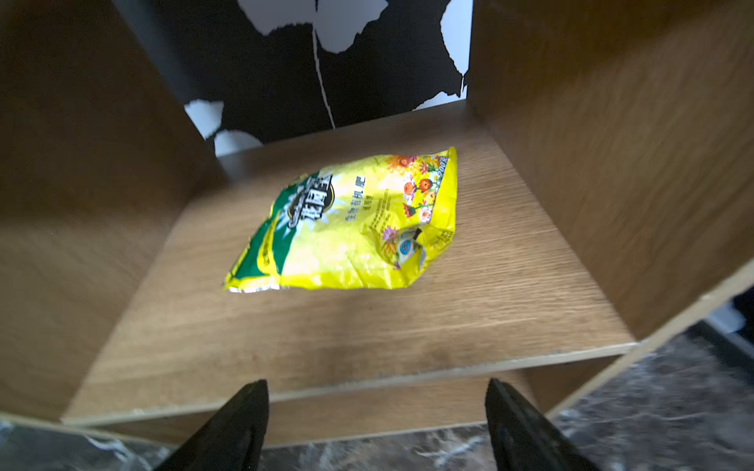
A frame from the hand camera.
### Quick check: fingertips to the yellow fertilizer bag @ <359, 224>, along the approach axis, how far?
About 0.088 m, forward only.

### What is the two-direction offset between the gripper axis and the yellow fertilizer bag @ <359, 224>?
It's 0.010 m to the left and 0.024 m up.

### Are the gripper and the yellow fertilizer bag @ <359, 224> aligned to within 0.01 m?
nope

